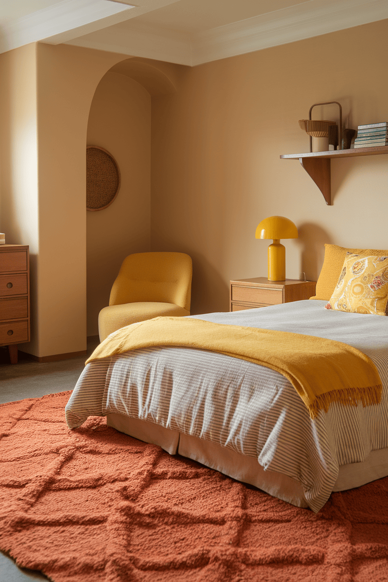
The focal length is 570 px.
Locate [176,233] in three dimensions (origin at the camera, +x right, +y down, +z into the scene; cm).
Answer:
(-17, -55, 547)

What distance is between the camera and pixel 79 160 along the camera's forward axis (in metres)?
4.66

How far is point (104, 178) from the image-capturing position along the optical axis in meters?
5.30

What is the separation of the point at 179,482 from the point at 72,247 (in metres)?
2.73

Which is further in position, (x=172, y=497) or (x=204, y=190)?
(x=204, y=190)

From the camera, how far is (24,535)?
196 centimetres

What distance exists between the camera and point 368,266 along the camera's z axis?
11.1 feet

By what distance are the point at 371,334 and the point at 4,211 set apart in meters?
3.36

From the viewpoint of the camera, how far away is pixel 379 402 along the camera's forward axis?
2.29 m

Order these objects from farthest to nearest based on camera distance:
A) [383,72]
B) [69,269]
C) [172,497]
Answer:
[69,269]
[383,72]
[172,497]

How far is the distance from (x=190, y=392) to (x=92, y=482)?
0.55 meters

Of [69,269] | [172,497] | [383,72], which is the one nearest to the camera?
[172,497]

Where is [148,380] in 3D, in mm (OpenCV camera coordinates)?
(-209, 417, 2662)

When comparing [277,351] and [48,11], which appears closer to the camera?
[277,351]

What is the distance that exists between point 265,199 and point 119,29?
1.79 meters

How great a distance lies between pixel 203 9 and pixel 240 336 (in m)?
2.81

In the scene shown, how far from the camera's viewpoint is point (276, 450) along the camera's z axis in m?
2.11

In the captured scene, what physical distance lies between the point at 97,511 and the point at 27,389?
74.3 inches

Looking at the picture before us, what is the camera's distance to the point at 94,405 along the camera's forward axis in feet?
9.45

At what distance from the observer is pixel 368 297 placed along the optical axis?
3.30m

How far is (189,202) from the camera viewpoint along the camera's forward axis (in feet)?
17.4

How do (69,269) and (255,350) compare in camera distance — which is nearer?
(255,350)

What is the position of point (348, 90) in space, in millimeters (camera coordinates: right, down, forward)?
(1089, -1411, 4035)
